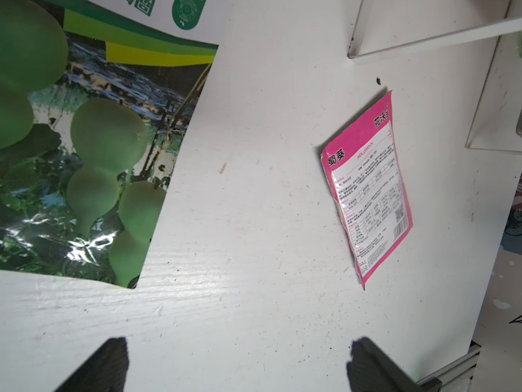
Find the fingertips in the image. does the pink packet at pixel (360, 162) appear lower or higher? Higher
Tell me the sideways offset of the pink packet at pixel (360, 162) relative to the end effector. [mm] Right 120 mm
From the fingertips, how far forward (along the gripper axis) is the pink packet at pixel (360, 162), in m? ~0.189 m
